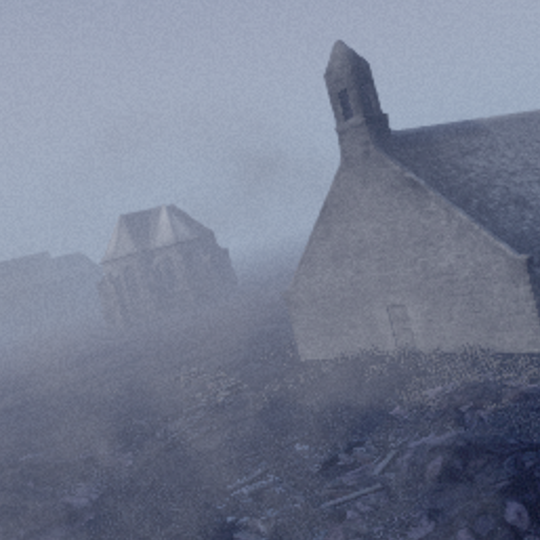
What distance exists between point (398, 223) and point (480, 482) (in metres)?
13.9

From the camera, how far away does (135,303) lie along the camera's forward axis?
258 ft

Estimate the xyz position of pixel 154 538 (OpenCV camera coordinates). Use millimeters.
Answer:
(-2427, 6007, 17015)

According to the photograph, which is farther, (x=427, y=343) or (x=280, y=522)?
(x=427, y=343)

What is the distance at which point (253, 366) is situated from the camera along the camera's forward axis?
3490 centimetres

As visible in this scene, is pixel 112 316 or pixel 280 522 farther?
pixel 112 316

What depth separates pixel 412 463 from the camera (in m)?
15.5

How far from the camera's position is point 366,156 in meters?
26.7

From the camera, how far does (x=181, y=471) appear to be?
861 inches

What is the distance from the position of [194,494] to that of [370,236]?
12948 mm

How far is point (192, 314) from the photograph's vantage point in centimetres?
7320

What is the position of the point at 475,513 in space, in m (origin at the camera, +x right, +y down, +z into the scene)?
(3.67, 4.22, 11.93)

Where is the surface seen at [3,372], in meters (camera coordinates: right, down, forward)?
(-23.11, 8.65, 67.49)

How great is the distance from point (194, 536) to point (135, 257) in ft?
209

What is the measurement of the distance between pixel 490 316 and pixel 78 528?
14106 millimetres

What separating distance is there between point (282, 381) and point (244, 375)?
535 cm

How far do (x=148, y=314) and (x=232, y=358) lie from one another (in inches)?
1608

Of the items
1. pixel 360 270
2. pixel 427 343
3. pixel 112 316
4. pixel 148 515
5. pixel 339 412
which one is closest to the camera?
pixel 148 515

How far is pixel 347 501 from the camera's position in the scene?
1532 centimetres

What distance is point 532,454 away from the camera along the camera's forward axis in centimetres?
1324

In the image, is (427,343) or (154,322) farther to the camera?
(154,322)

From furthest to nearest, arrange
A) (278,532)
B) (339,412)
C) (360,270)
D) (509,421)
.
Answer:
(360,270) → (339,412) → (509,421) → (278,532)

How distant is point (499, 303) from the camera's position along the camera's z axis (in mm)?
22982
